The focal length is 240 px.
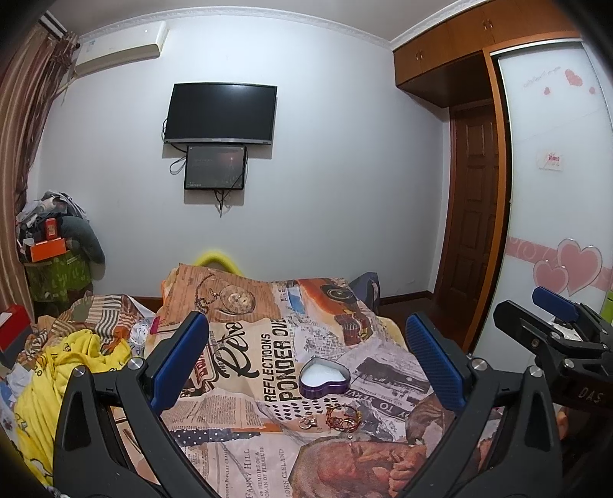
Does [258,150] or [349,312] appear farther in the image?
[258,150]

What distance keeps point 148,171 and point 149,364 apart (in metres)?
1.661

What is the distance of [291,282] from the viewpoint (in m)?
1.099

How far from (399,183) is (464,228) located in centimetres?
75.9

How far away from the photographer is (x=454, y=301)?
74.39 inches

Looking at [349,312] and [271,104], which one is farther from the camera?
[271,104]

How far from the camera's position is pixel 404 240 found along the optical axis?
2.012 m

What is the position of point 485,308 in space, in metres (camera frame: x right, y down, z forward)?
(1.030, 0.354, 1.033)

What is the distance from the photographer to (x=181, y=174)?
135.0cm

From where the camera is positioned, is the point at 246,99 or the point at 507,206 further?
the point at 246,99

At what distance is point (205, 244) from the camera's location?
58.99 inches

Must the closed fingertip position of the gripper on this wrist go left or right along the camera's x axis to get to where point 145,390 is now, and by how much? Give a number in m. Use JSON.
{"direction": "left", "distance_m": 0.057}

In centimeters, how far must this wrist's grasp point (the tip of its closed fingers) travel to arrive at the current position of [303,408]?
33.3

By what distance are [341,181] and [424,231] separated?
3.333 ft

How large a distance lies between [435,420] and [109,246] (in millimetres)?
1930

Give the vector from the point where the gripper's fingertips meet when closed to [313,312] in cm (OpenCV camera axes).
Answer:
(2.6, 20.5, 70.8)

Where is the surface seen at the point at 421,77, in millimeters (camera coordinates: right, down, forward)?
(929, -1375, 1369)

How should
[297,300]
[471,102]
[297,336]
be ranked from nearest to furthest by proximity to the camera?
[297,336] → [297,300] → [471,102]

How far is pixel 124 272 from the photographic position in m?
1.327

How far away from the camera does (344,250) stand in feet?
6.016

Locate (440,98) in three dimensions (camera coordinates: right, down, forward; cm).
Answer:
(127.6, -142.1, 165.7)

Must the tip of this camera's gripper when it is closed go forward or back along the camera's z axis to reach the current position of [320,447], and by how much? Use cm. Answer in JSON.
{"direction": "forward", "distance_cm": 12.6}

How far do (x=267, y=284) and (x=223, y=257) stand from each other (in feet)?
2.001

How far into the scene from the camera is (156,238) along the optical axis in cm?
137.4

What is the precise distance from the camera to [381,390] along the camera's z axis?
0.383 meters

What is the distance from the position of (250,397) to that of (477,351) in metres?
1.398

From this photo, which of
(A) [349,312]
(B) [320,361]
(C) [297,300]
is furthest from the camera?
(C) [297,300]
